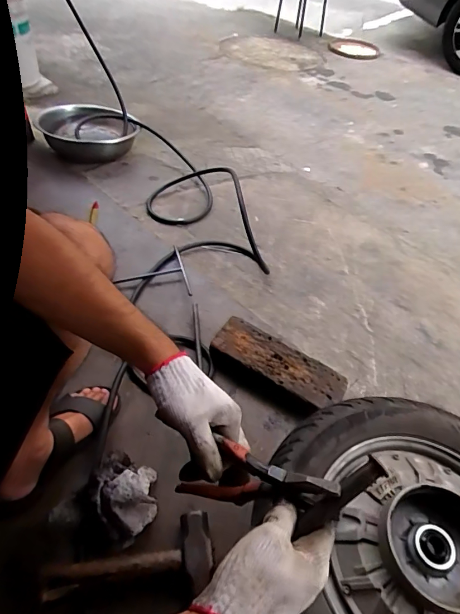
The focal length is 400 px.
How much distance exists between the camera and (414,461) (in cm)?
54.5

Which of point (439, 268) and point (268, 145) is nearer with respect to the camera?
point (439, 268)

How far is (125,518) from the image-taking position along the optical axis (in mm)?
637

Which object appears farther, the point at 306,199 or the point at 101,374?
the point at 306,199

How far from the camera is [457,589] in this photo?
0.452m

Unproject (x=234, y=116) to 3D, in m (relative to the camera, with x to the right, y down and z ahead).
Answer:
(0.027, -1.096, 2.313)

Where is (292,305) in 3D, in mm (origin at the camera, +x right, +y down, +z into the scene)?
(167, -5, 1072)

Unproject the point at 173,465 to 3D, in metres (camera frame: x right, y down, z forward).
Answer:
(-0.104, 0.291, 0.739)

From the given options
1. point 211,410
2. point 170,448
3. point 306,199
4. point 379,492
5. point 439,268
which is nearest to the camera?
point 211,410

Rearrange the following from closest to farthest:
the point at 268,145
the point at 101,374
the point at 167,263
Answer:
the point at 101,374
the point at 167,263
the point at 268,145

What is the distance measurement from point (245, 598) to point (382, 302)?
99.7 centimetres

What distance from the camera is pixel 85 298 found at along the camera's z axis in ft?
1.322

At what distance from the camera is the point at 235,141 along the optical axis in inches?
84.09

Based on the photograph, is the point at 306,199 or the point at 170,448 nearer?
the point at 170,448

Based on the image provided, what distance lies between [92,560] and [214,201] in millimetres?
1118

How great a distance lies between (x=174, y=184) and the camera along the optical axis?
4.558 feet

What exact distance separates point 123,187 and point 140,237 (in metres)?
0.300

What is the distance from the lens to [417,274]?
1.357 meters

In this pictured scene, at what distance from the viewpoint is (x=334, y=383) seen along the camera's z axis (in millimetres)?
829

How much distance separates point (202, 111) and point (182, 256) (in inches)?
59.05

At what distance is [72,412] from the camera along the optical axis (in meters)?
0.751

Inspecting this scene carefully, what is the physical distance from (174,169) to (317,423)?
119.9cm

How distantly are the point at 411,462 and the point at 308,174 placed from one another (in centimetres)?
168.5
